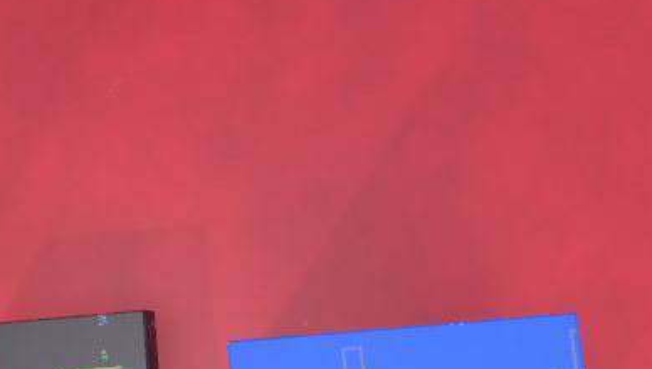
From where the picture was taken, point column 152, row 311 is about 53 centimetres away.
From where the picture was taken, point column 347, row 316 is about 53 centimetres away.
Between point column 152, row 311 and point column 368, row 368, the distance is 18 centimetres.
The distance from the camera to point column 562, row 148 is 54 centimetres.
